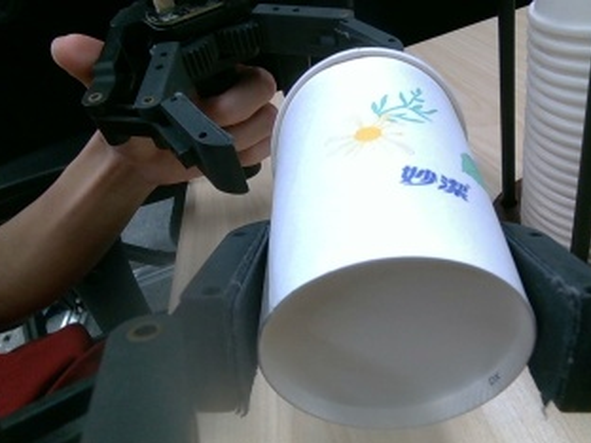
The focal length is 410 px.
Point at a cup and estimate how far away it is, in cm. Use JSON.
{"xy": [396, 326], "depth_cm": 6.6}
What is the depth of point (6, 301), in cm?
28.4
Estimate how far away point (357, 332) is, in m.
0.067
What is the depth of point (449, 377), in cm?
7.5
